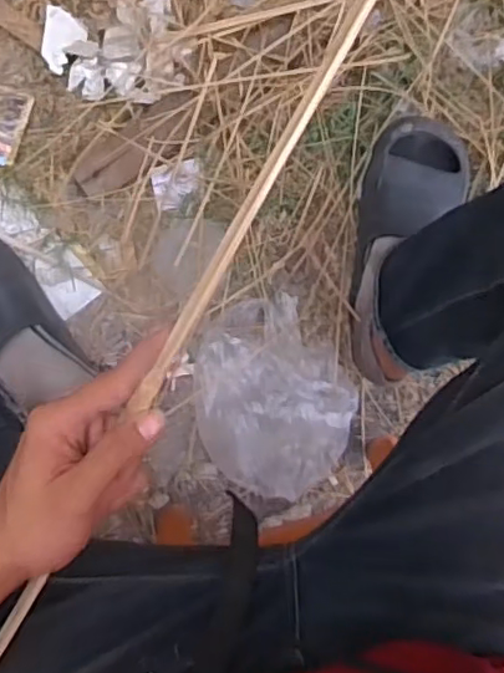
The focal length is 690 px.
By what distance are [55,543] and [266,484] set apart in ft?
1.469

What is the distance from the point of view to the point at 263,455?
2.660 ft

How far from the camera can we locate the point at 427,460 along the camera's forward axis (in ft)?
1.594

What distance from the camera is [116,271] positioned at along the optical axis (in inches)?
32.62

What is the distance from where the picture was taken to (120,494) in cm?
40.6

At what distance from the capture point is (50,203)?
0.804 metres

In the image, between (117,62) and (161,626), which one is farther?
(117,62)

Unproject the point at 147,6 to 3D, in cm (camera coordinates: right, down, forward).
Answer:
(-12.1, -38.2, 77.8)

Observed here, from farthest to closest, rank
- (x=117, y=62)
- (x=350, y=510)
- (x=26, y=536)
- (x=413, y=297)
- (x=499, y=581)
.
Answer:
(x=117, y=62), (x=413, y=297), (x=350, y=510), (x=499, y=581), (x=26, y=536)

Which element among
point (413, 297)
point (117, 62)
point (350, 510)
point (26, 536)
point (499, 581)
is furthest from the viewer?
point (117, 62)

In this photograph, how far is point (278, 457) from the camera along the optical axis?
80.9 centimetres

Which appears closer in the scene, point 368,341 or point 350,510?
point 350,510

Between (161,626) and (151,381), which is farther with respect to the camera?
(161,626)

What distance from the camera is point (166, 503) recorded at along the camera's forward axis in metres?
0.868

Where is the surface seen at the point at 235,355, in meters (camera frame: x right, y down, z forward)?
(-0.019, 0.021, 0.805)

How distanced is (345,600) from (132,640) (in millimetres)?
160

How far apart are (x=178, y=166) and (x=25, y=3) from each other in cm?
25.9

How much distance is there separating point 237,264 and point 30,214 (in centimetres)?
25.3

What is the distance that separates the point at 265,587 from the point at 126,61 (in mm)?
584

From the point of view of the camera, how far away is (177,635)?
520 mm

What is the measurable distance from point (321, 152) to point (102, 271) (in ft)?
0.979

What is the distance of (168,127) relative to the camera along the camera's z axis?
31.58 inches

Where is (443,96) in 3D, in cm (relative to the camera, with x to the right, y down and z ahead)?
(23.1, -29.0, 82.4)
